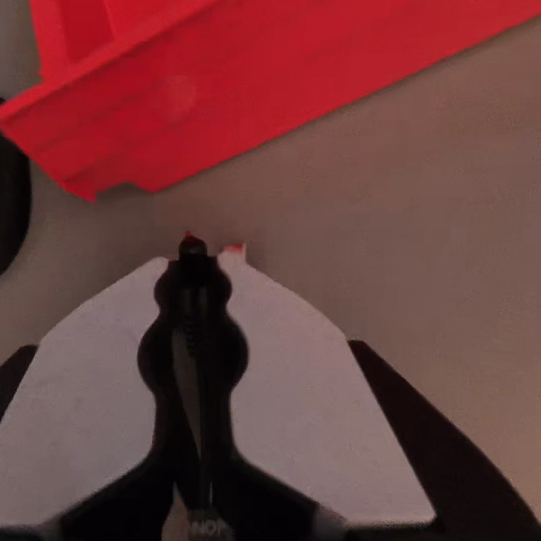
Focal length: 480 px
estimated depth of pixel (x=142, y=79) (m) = 0.15
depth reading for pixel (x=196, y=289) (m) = 0.15
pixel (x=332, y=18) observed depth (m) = 0.16
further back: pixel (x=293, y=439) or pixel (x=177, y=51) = pixel (x=177, y=51)
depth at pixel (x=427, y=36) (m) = 0.19
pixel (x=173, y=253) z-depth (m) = 0.23
